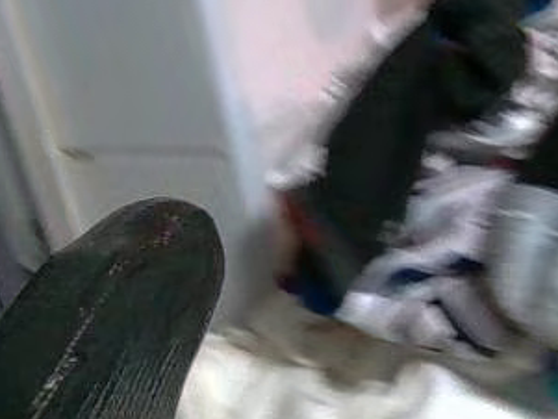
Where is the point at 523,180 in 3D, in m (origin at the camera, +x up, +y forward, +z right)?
(0.009, 0.247, 0.083)

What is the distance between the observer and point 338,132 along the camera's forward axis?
31.0 cm

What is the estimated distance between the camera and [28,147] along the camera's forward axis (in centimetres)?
50.3

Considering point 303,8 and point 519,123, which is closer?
point 519,123

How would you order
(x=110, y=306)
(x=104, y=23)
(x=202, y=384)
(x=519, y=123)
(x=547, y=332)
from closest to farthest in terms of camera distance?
(x=110, y=306) → (x=547, y=332) → (x=519, y=123) → (x=202, y=384) → (x=104, y=23)

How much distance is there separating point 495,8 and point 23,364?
0.893 feet

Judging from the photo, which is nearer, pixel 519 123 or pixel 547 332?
pixel 547 332

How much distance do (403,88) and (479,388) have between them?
119 millimetres

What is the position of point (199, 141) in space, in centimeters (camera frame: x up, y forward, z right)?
(3.9, 44.4, -4.5)

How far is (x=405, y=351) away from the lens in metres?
0.289

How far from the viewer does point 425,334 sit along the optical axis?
0.270 m

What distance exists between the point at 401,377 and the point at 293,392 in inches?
2.21

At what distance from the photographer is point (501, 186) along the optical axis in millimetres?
264

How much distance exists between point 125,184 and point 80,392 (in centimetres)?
42.9

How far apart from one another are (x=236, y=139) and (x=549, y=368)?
9.27 inches

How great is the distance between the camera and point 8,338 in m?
0.071

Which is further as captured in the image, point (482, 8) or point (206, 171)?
point (206, 171)

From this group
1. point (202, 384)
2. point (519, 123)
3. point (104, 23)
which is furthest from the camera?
point (104, 23)

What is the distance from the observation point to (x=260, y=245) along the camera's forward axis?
45.1 cm

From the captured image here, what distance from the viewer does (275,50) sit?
44.4cm

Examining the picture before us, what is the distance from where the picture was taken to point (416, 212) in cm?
29.0

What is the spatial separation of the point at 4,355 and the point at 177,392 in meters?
0.030

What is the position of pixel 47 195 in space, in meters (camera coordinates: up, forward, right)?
(0.009, 0.517, -0.148)
